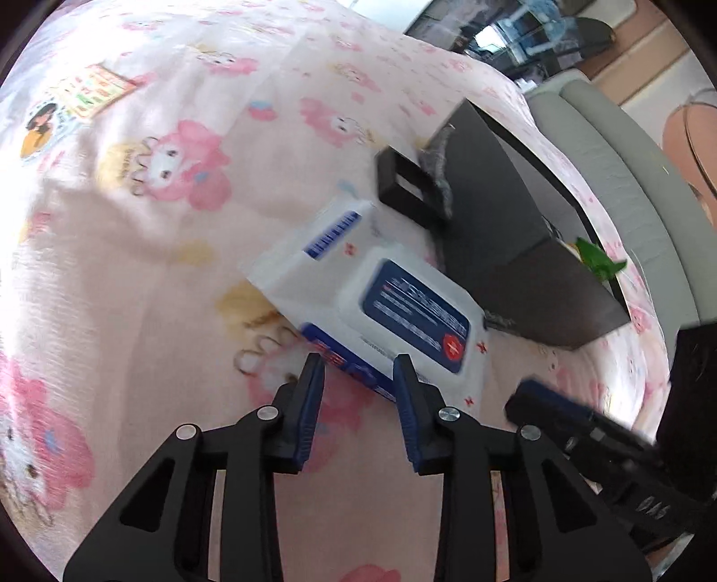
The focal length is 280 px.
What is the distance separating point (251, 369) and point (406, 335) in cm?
8.1

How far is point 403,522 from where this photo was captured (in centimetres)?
11.1

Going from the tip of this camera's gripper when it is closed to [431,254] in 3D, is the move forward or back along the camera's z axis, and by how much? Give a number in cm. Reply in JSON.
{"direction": "forward", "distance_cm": 9.2}

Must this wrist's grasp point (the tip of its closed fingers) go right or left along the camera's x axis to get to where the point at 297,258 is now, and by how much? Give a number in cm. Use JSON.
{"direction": "left", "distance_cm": 2.9}

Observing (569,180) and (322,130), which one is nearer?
(322,130)

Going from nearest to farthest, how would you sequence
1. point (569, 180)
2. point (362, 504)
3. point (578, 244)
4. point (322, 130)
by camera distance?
point (362, 504), point (322, 130), point (578, 244), point (569, 180)

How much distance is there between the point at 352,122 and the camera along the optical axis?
0.25m

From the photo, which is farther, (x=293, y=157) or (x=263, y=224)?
(x=293, y=157)

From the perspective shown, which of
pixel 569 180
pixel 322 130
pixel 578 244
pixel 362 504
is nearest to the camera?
pixel 362 504

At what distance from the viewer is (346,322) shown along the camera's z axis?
5.28 inches

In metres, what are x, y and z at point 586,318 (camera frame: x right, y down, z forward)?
(0.256, 0.031, 0.226)

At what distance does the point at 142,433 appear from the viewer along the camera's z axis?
7.0 cm

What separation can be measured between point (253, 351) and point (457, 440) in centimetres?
9.2

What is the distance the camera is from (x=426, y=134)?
34.9 centimetres

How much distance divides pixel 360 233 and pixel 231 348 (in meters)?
0.10

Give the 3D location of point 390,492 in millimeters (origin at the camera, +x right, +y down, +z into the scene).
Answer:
(18, 107, 117)

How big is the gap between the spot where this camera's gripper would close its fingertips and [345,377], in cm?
1.2

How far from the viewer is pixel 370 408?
13.5 centimetres

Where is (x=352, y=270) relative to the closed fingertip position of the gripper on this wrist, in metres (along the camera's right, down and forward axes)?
(-0.002, -0.046, 0.018)

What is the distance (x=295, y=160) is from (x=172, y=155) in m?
0.09

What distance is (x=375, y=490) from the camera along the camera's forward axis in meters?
0.11

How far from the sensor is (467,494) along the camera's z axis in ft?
0.15

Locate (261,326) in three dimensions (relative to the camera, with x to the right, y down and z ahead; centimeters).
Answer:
(-4.5, 1.7, 12.4)

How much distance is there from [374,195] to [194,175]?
13.7cm

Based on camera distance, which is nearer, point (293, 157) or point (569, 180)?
point (293, 157)

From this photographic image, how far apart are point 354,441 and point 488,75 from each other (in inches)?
49.02

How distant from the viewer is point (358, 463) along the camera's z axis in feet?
0.38
